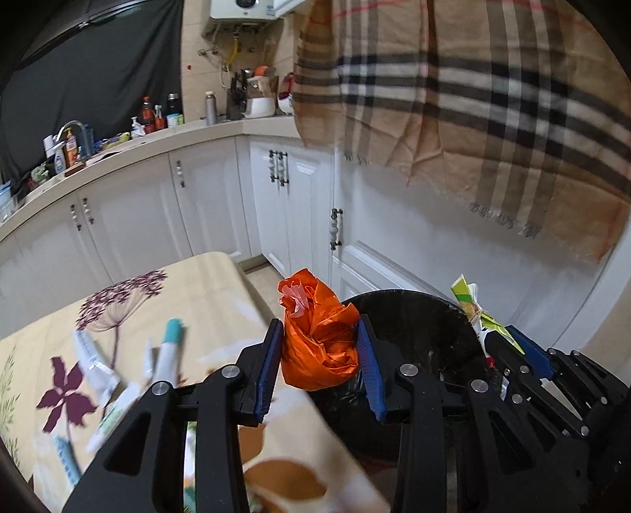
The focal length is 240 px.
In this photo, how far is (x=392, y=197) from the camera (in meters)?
0.447

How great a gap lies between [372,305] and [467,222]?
206mm

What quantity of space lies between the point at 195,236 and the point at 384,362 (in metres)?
1.108

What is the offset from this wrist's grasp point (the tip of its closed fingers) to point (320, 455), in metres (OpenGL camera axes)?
(0.001, -0.099, 0.000)

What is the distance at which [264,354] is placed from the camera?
0.085 m

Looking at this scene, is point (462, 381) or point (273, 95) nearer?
point (462, 381)

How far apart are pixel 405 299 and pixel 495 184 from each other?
225mm

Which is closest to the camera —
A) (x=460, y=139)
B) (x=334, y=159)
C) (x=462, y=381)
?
(x=460, y=139)

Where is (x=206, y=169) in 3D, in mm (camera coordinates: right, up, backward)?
(-470, 402, -880)

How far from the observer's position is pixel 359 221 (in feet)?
1.815

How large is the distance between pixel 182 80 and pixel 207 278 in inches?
57.14

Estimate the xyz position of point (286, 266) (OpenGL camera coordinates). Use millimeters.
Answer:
(-138, -7, -1043)

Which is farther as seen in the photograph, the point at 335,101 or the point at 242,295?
the point at 335,101

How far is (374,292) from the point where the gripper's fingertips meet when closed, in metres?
0.258

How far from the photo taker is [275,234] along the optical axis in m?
1.011

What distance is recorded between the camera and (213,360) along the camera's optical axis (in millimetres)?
194

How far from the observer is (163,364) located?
0.171 m

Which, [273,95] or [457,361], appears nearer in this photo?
[457,361]

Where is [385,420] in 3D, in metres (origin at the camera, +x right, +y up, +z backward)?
(0.020, -0.048, -0.061)

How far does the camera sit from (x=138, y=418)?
0.146 ft

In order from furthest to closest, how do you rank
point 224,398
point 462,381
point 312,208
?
point 312,208, point 462,381, point 224,398

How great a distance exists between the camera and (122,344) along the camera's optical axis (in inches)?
7.66

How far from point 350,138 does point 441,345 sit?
40.0 centimetres

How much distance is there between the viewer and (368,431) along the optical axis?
27.5cm

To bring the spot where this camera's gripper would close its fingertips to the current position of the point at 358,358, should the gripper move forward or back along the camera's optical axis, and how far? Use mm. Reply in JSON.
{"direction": "back", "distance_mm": 30}

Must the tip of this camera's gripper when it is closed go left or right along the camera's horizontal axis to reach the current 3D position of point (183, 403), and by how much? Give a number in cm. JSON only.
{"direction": "left", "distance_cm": 4.4}

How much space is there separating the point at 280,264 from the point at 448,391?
1.064 metres
